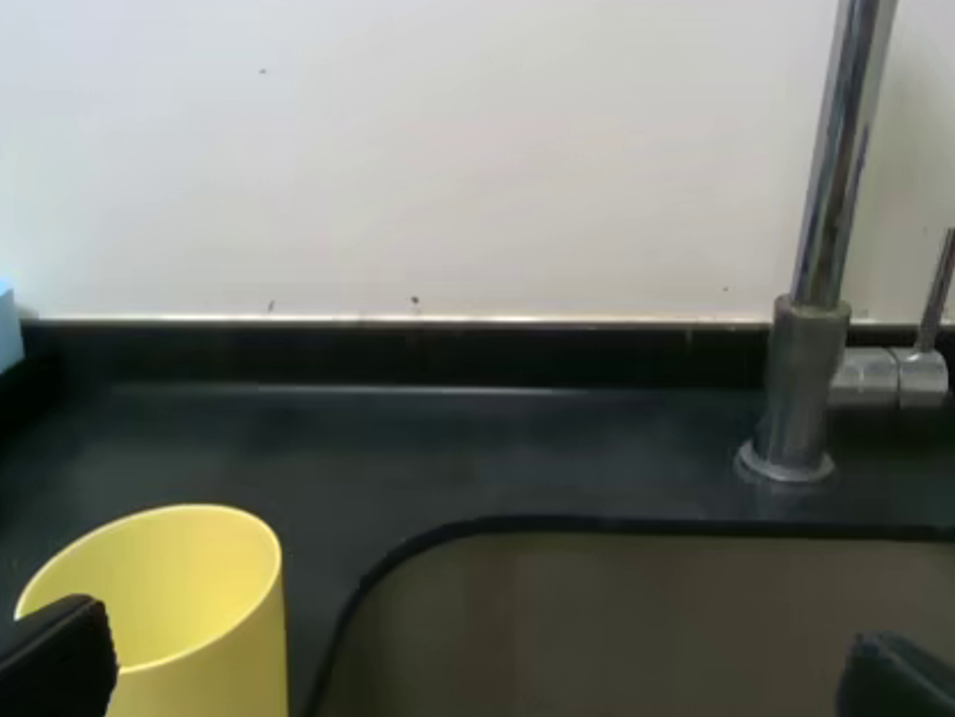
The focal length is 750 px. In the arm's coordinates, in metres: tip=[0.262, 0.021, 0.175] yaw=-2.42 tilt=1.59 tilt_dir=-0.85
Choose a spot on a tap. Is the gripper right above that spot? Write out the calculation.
Tap: at (834, 223)
Going straight down, the gripper lands: below the image
Gap right in the image: about 0.165 m
Gap up in the image: about 0.281 m
Image right, in the arm's axes = (cos(yaw), sin(yaw)) = (cos(-2.42), sin(-2.42)) = (-0.751, -0.661)
Image up, in the arm's axes = (-sin(yaw), cos(yaw)) = (0.661, -0.751)
Move = gap right * image right + gap up * image up = 0.165 * (-0.751, -0.661) + 0.281 * (0.661, -0.751) = (0.062, -0.320) m
Target = tip + move = (0.262, 0.021) + (0.062, -0.320) = (0.324, -0.299) m
Length of the move = sqrt(0.062^2 + (-0.320)^2) = 0.326 m
Lined up (within 0.02 m)? 0.326 >= 0.02, so no
